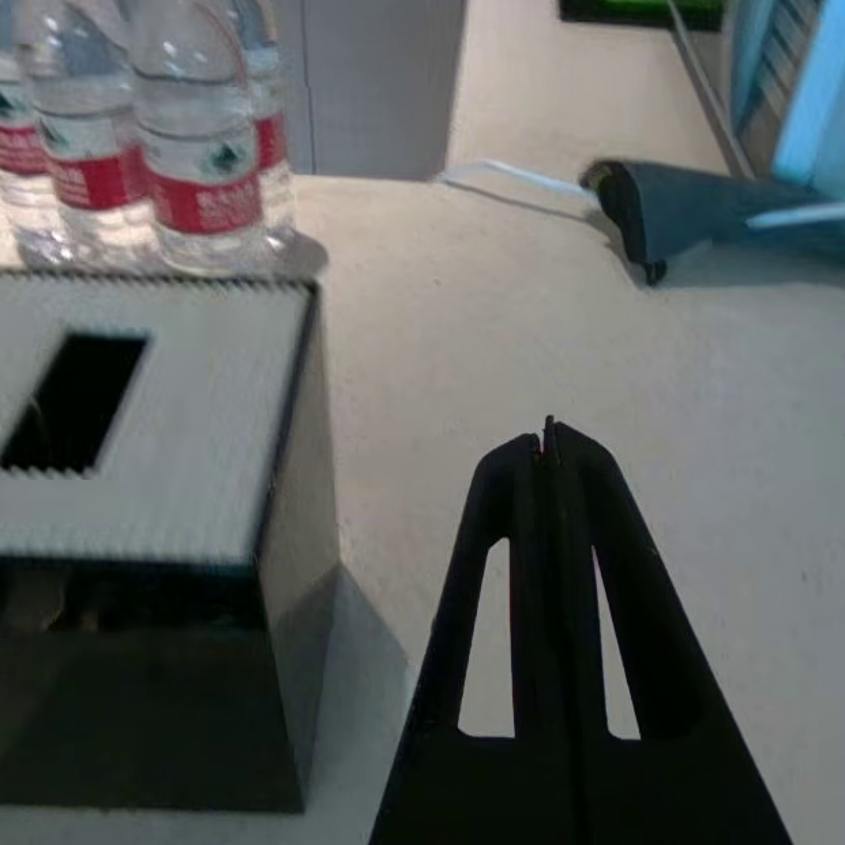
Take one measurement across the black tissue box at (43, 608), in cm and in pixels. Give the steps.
Physical size ≈ 18.8 cm
Edges: (37, 803), (55, 274)
Size in pixels = √((55 - 37)² + (803 - 274)²) = 529 px
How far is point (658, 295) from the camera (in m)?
0.58
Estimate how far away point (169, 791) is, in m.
0.31
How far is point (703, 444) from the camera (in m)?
0.48
